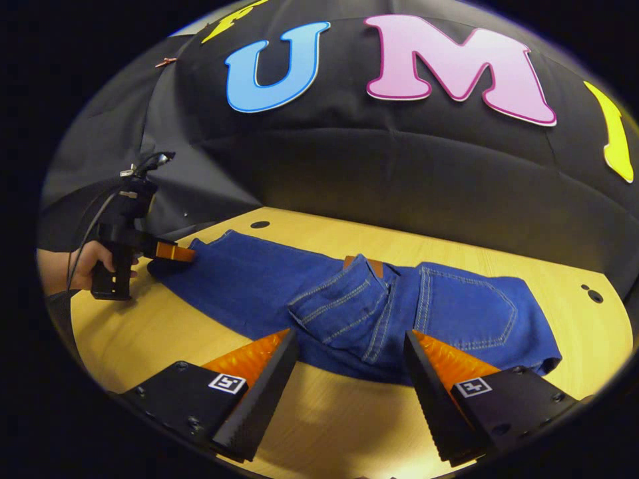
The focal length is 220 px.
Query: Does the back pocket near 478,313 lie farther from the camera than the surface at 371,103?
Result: no
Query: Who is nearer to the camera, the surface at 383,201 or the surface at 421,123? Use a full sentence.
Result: The nearer to the camera, of the surface at 383,201 and the surface at 421,123, is the surface at 421,123.
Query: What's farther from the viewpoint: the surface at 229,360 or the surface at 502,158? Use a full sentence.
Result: Of the surface at 229,360 and the surface at 502,158, the camera is farther from the surface at 502,158.
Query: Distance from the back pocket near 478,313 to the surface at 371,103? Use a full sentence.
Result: From the surface at 371,103 to the back pocket near 478,313 it is 0.409 metres.
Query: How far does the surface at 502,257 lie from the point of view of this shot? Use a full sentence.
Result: Seen from the camera, the surface at 502,257 lies at a depth of 0.307 metres.
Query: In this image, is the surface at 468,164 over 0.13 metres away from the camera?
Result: yes
